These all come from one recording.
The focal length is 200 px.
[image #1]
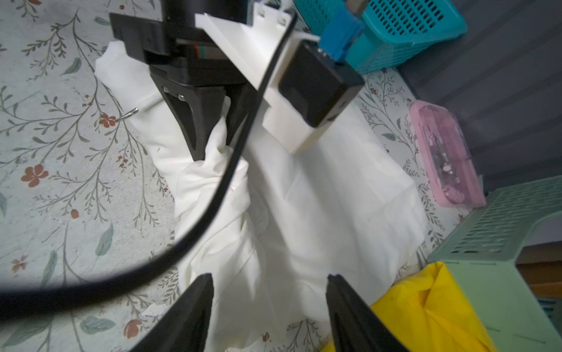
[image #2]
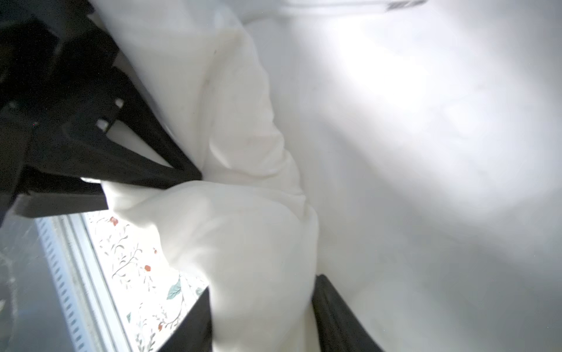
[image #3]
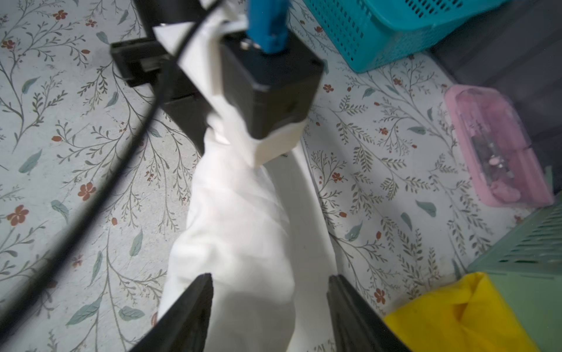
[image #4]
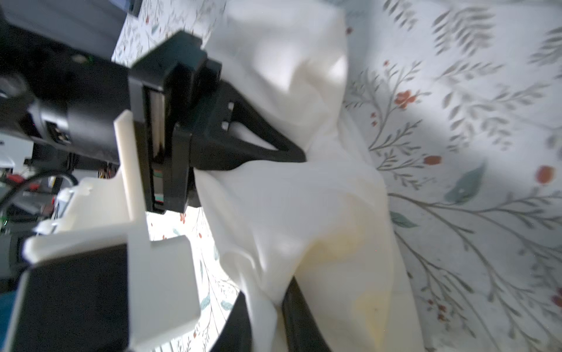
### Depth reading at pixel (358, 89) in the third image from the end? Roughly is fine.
Approx. 6in

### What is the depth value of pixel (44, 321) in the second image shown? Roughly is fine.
Approx. 13in

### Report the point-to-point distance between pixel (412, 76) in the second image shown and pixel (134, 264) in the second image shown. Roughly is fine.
Approx. 13in

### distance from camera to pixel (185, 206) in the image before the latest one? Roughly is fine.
Approx. 9in

